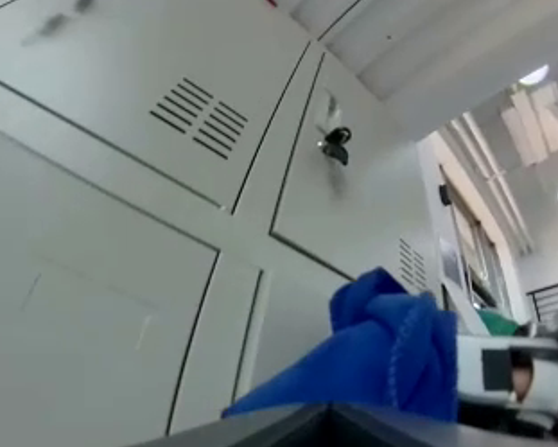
Input: Estimate the extra distance from the camera to the spot at pixel column 458, row 157 compared with the spot at pixel column 108, row 207. (Unit: inches) Number only.
Output: 141.8
Input: closer one? the spot at pixel column 252, row 245 / the spot at pixel column 523, row 117
Output: spot at pixel column 252, row 245
Input: How far is the spot at pixel column 363, row 428 located from the spot at pixel column 108, row 207, in inches? Number only.
Output: 6.4
Input: I'd like the distance from the camera to the spot at pixel column 363, row 428. (Unit: inches) Number only.
Output: 2.8
